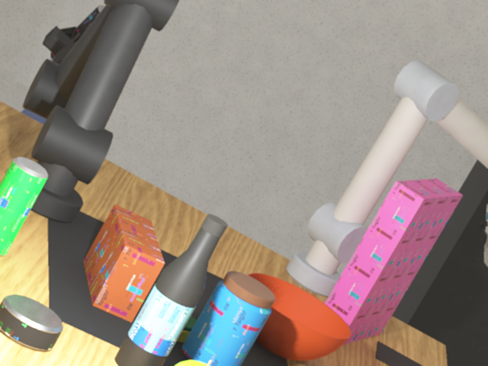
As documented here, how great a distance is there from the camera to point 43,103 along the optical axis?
304.0cm

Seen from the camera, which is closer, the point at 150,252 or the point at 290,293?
the point at 150,252

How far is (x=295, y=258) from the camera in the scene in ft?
10.708

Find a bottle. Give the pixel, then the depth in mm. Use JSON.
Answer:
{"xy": [171, 300], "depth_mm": 2432}

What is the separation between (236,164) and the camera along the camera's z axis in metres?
6.170

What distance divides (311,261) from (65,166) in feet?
1.883

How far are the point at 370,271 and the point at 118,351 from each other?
647 mm

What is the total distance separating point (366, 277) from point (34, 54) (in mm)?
3469

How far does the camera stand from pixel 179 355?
261.8 centimetres

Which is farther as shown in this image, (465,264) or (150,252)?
(465,264)

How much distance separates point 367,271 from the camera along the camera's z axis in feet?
9.873

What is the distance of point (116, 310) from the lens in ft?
8.626

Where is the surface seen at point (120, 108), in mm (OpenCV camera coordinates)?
(-410, -246, 6254)

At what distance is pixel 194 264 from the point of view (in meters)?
2.430

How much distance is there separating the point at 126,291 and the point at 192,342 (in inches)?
4.58

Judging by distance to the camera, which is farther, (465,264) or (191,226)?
(465,264)

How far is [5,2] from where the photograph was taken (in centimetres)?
631.8

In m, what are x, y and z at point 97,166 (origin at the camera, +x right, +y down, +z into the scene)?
(-0.221, -0.025, 2.863)
